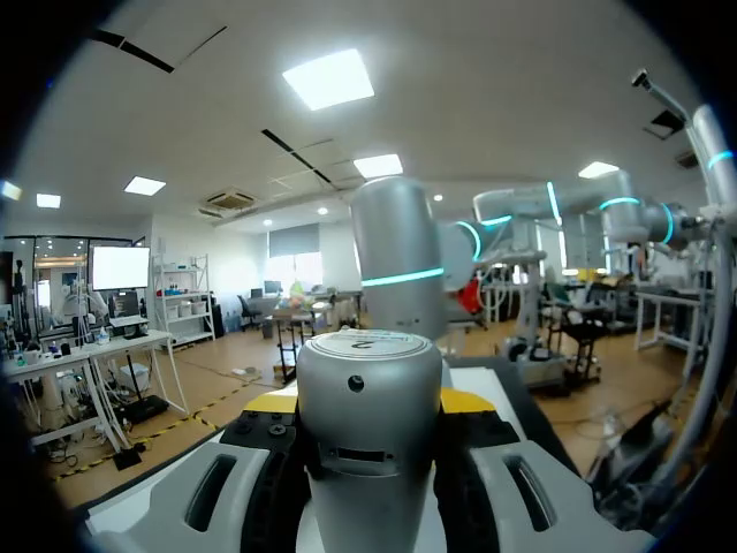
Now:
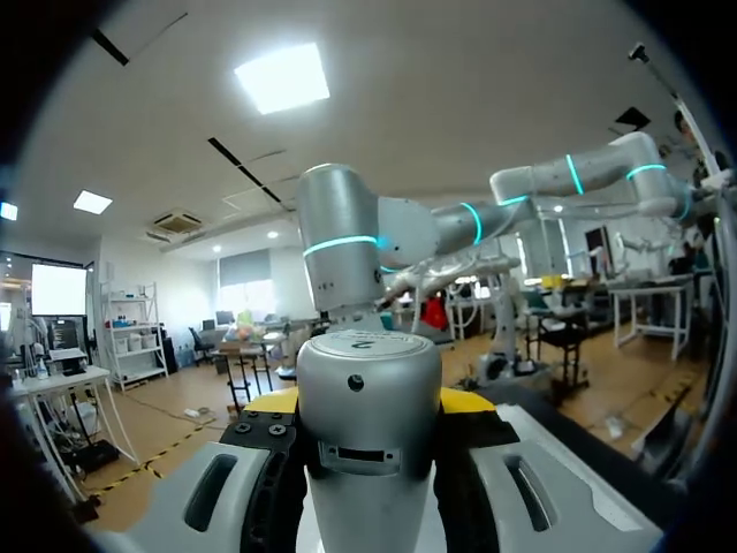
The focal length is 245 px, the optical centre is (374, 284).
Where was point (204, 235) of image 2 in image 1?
[255, 211]
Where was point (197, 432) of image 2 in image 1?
[244, 388]
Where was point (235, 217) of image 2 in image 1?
[286, 195]
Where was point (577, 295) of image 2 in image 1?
[602, 293]
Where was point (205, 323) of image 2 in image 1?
[253, 291]
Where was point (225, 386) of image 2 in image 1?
[273, 348]
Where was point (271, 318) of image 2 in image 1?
[318, 289]
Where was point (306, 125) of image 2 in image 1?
[354, 117]
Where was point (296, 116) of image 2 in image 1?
[344, 111]
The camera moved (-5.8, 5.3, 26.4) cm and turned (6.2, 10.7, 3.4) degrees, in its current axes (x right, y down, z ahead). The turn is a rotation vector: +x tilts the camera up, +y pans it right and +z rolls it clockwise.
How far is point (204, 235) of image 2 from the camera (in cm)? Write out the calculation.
Match in image 1: (255, 211)
Lens distortion: too large to triangulate
Estimated depth ≈ 366.2 cm
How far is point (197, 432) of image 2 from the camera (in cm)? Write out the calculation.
Match in image 1: (244, 388)
Lens distortion: too large to triangulate
Estimated depth ≈ 146.9 cm
